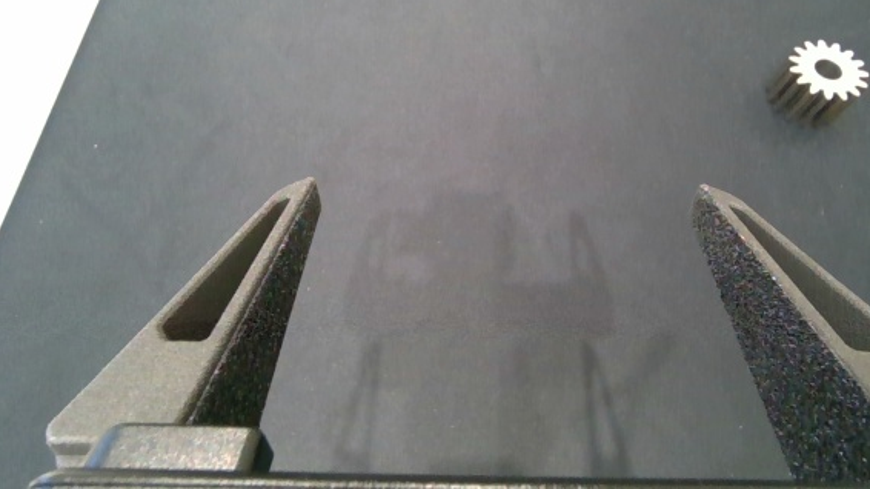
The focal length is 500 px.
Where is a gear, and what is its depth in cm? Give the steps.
Pixel: (818, 86)
Opposite edges: (789, 63), (849, 102)
Span in pixels = √((849 - 789)² + (102 - 63)²) = 72 px
True span ≈ 3.7 cm
Distance from the camera = focal length · true span / span in pixels = 500 · 3.7 / 72 = 25.7 cm
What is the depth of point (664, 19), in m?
0.331
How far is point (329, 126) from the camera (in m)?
0.295
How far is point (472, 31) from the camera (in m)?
0.327
